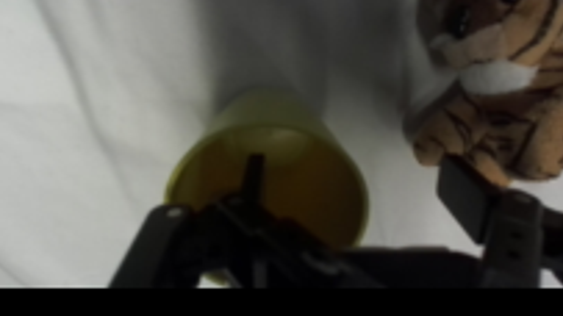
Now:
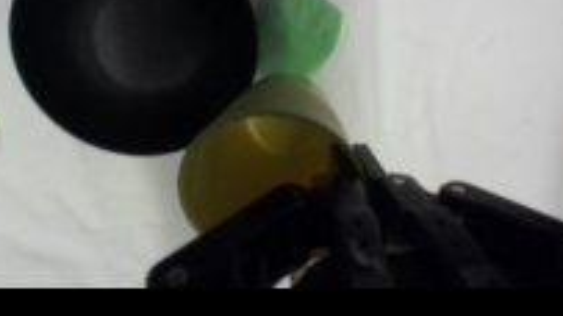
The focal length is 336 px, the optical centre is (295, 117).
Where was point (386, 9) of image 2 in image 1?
out of view
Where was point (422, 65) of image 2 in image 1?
out of view
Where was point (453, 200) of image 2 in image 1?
on the gripper
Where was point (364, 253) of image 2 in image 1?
on the gripper
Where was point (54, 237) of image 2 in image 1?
[127, 115]
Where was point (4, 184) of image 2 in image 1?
[39, 13]
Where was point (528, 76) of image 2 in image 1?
out of view
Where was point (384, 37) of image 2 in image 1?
out of view
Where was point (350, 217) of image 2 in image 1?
on the gripper
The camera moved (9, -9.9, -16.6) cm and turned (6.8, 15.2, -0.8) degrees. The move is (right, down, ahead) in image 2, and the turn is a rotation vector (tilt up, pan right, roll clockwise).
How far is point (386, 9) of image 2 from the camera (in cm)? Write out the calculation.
In image 1: out of view, so can't triangulate
Estimated depth ≈ 37.0 cm
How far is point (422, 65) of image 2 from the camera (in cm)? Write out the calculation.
In image 1: out of view, so can't triangulate
Estimated depth ≈ 40.1 cm
